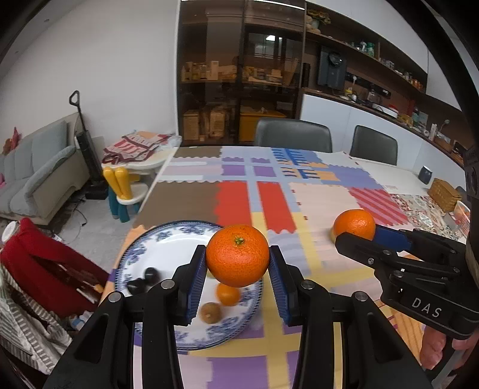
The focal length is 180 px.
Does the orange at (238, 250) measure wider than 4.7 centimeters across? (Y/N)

N

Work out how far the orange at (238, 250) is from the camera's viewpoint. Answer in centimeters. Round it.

10 centimeters

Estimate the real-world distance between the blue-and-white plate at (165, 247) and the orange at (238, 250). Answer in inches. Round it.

9 inches

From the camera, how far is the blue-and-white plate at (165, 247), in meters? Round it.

0.28 meters

